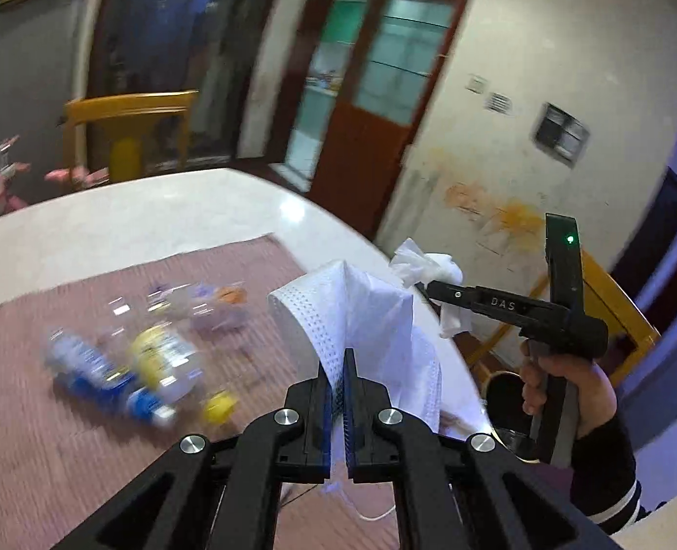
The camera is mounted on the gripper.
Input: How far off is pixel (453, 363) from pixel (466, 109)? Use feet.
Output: 5.2 feet.
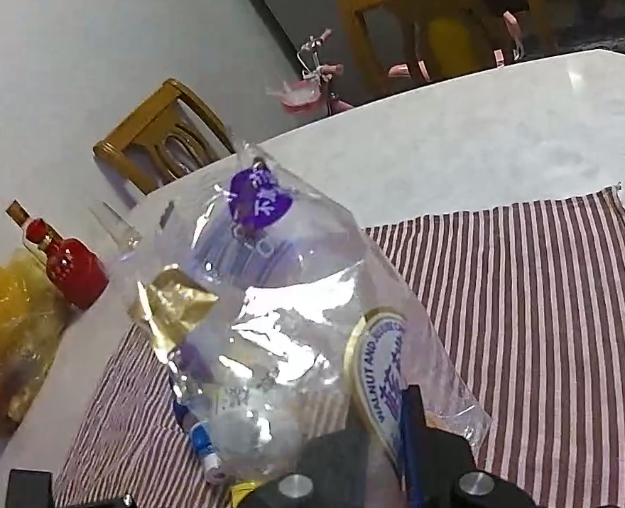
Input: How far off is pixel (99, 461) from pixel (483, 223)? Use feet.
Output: 1.6 feet.
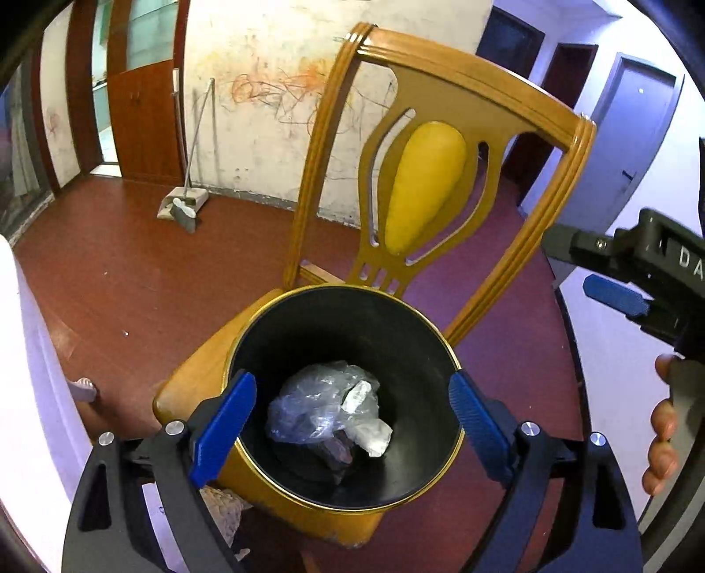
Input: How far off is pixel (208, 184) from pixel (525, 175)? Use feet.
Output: 8.9 feet.
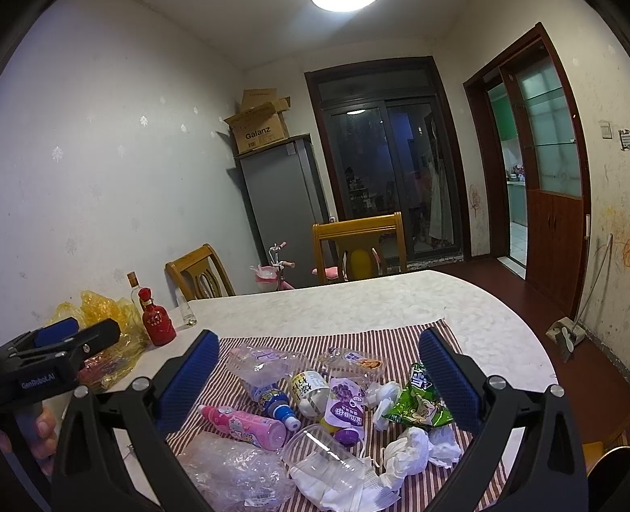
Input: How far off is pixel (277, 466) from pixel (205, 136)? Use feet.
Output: 6.6 feet.
